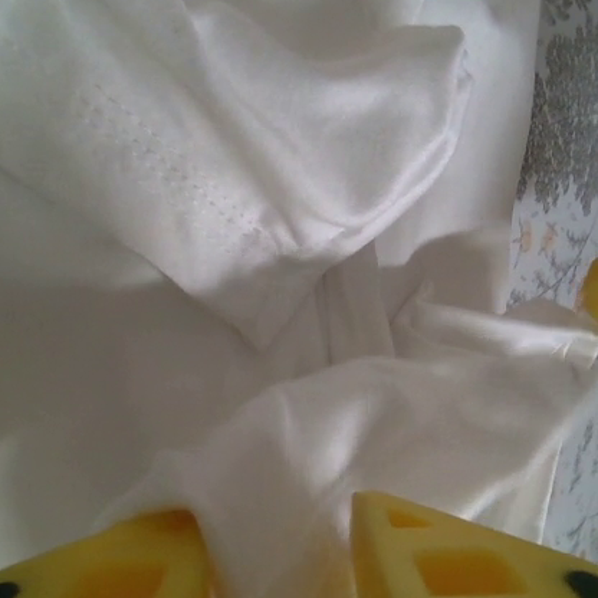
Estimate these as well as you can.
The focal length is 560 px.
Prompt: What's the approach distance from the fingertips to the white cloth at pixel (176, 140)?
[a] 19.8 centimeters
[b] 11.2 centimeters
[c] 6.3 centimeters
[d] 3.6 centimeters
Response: [c]

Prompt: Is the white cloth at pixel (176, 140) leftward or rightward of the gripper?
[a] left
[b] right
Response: [a]

